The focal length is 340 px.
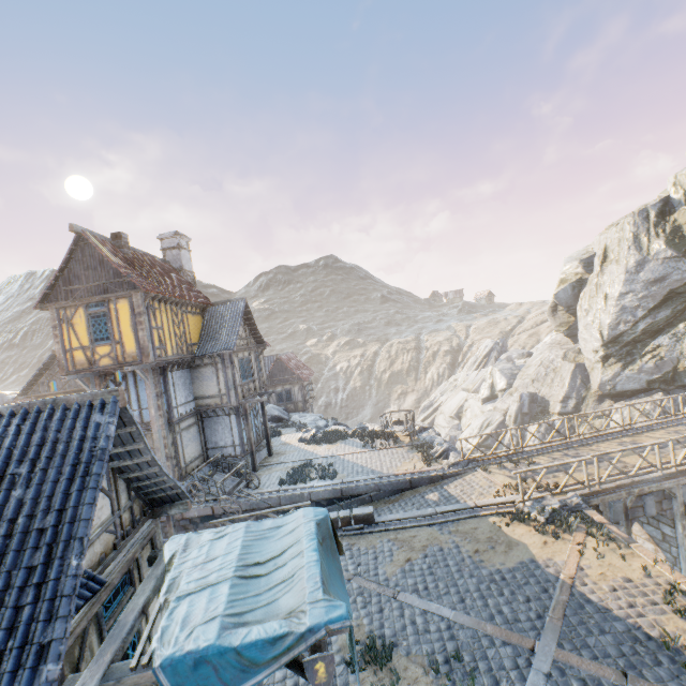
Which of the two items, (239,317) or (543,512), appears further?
(239,317)

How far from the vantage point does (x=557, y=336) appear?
1551 inches

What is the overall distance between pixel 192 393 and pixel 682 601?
769 inches

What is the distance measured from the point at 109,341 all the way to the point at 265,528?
11.9 meters

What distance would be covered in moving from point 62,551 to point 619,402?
35.0 metres

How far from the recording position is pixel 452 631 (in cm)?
754

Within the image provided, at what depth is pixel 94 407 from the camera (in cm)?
543

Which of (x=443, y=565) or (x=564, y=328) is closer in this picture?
(x=443, y=565)

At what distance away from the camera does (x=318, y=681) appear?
14.6ft

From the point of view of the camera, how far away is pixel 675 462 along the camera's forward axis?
1253cm

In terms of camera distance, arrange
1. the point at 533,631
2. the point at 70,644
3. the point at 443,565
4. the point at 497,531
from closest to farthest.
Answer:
the point at 70,644 → the point at 533,631 → the point at 443,565 → the point at 497,531

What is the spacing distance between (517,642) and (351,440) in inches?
629

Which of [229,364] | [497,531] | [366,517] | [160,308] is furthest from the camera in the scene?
[229,364]

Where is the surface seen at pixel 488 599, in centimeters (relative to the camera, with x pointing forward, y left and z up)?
(826, -350, -618)

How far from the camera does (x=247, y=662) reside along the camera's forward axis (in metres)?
4.34

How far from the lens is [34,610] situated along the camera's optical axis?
382 centimetres

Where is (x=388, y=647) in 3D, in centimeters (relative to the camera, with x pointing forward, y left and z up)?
(713, -95, -634)

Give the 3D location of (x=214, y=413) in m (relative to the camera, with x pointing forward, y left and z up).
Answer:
(19.22, 7.18, -3.93)

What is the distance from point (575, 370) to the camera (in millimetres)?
32469

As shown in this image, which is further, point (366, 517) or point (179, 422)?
point (179, 422)

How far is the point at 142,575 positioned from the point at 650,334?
32.8 m

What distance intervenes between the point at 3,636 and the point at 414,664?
692 centimetres

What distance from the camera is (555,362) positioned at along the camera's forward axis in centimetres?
3591
